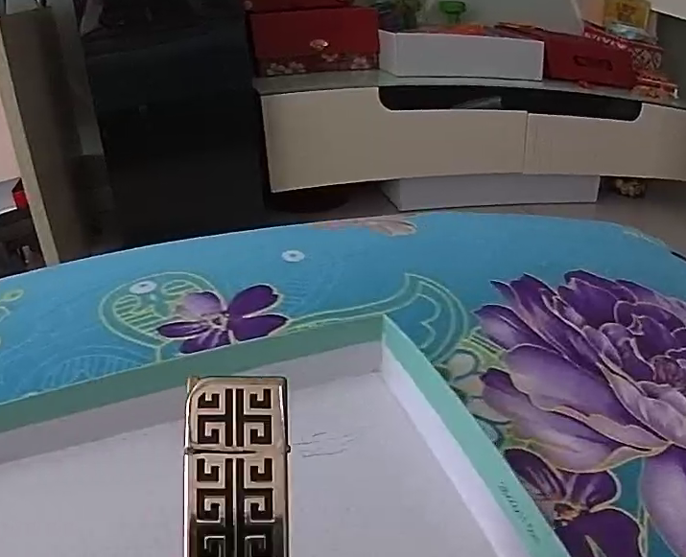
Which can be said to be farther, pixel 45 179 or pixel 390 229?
pixel 45 179

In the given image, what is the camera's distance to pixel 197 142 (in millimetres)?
1192

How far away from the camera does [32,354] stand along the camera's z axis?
0.936 feet

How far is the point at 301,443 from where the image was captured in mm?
236

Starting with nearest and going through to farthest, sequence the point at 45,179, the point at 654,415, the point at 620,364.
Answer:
the point at 654,415, the point at 620,364, the point at 45,179

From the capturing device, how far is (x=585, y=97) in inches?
56.78

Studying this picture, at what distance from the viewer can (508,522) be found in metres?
0.185

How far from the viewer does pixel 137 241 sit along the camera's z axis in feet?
4.078

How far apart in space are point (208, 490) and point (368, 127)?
4.162 feet

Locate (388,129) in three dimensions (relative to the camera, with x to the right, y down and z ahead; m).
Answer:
(0.111, -0.343, 1.324)

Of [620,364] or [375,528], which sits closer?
[375,528]

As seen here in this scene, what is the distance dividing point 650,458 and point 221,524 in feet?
0.682

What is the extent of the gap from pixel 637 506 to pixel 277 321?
7.79 inches

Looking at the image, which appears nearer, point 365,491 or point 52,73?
point 365,491

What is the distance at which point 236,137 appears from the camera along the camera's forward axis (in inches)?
47.75

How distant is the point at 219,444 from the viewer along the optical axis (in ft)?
0.347

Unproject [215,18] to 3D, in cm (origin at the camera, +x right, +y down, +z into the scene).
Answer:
(-22.1, -52.8, 107.3)

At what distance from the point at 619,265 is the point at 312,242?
0.208 m

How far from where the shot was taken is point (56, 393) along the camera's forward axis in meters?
0.223

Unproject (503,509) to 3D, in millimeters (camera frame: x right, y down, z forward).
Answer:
(58, 76, 188)

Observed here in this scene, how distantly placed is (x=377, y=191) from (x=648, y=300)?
1.289m

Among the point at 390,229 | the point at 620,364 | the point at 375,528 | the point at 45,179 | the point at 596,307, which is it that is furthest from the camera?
the point at 45,179

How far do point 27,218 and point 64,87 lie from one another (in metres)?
0.334
